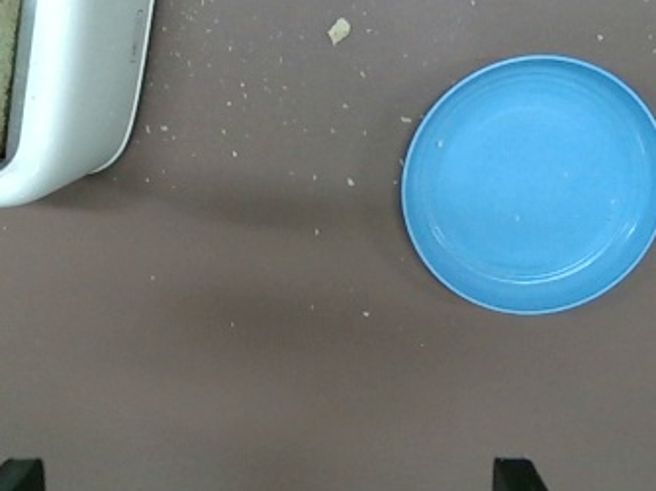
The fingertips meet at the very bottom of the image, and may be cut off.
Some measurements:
> How far past the fingertips, in the pointing direction, is the toaster? Answer in cm.
28.8 cm
> What vertical offset, in the gripper frame, lies between the toaster and the gripper's approach axis? Answer in cm.
14.4 cm up
> how much left or right till im lined up with the toaster
Answer in cm.
12.3 cm to the left
